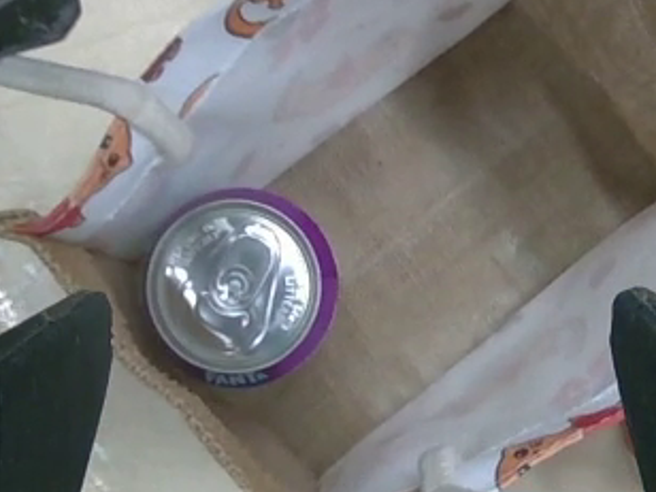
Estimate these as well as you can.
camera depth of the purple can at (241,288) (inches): 10.2
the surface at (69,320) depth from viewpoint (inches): 5.1
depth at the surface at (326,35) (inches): 11.1
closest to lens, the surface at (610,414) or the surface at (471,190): surface at (610,414)
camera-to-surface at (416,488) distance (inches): 9.4
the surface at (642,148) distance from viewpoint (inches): 14.1
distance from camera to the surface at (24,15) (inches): 8.4
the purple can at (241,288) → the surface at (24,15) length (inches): 3.9
